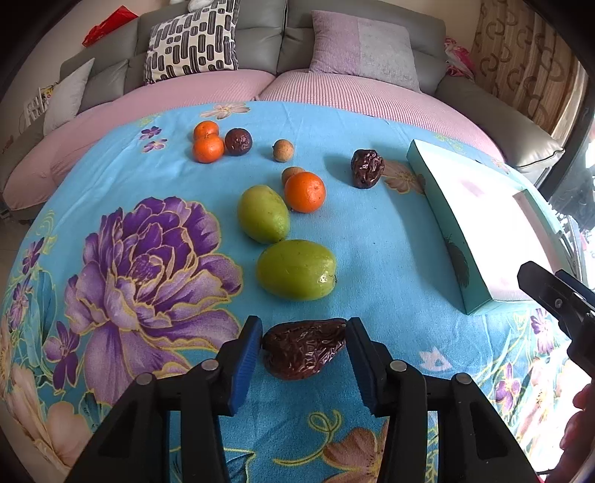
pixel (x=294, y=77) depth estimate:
51.1 centimeters
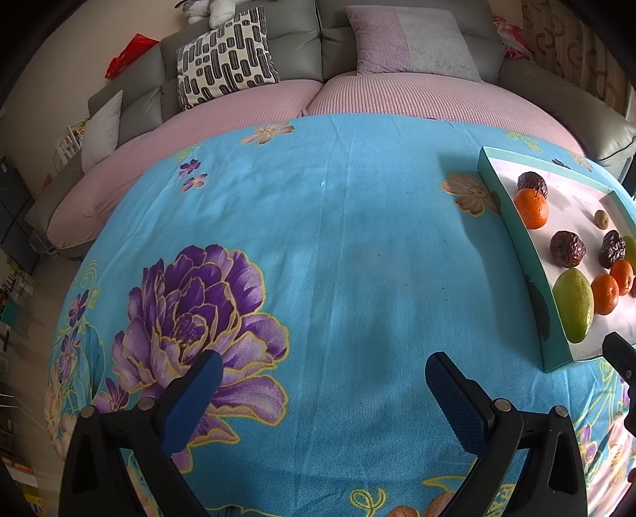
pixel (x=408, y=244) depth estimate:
17.5 centimeters
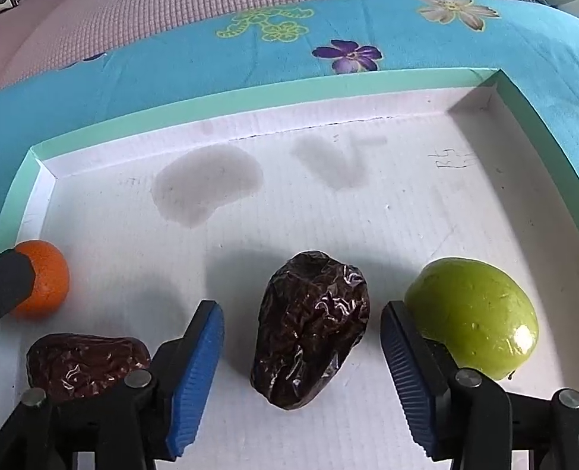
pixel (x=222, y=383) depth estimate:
13.3 centimeters
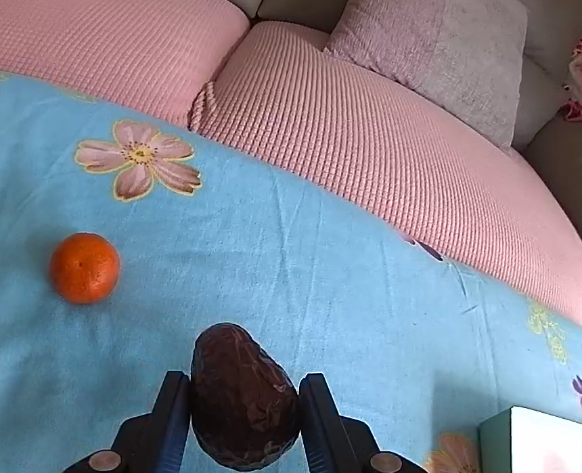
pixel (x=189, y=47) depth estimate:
47.1 centimeters
